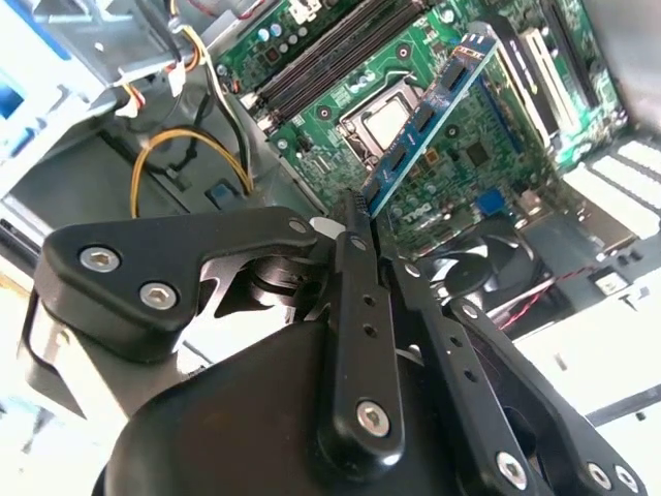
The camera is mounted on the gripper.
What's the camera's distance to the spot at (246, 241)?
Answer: Around 101 millimetres.
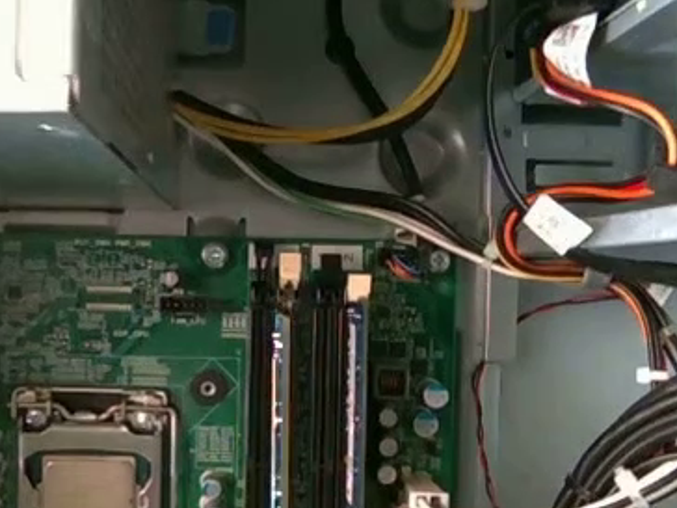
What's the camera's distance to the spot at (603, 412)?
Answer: Around 268 millimetres.
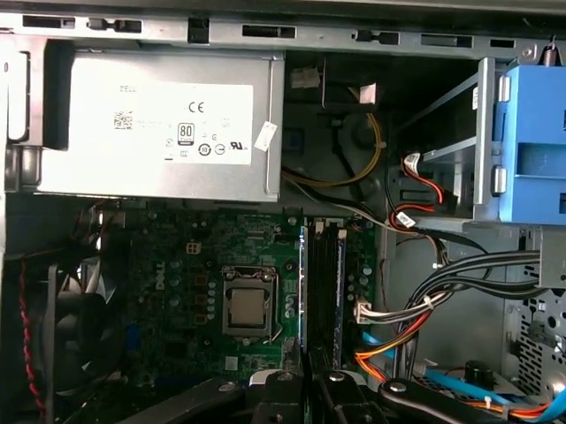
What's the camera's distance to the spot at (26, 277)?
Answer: Around 187 millimetres.
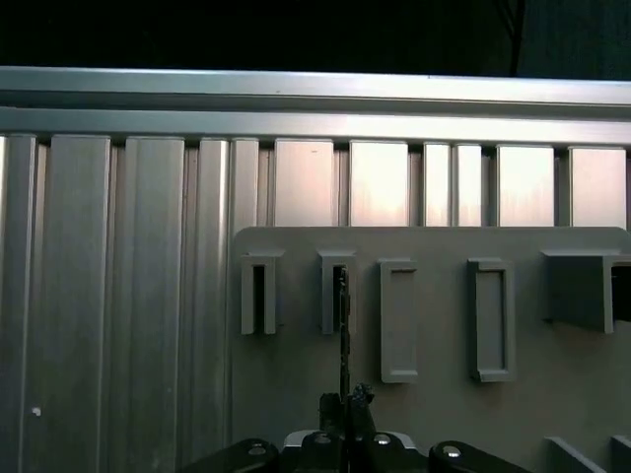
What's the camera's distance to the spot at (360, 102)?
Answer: Around 206 millimetres.
